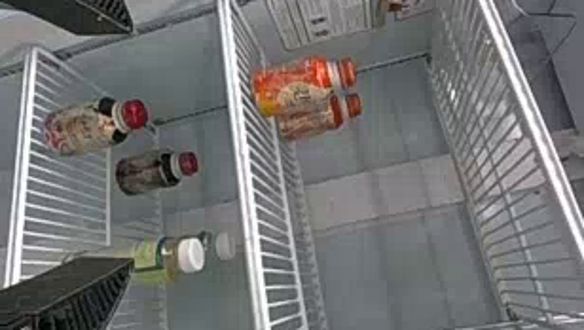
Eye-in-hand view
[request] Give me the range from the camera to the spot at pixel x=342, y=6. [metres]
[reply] Depth: 0.590 metres.
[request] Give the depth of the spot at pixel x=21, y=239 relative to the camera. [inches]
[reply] I'd say 18.4 inches.
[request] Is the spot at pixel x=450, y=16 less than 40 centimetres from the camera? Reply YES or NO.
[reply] NO
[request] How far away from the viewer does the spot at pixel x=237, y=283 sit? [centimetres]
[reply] I'd estimate 74.5 centimetres.
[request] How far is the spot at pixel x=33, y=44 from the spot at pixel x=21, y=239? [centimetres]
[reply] roughly 27.7 centimetres
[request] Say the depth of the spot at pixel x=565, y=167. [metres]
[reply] About 0.678 metres from the camera.
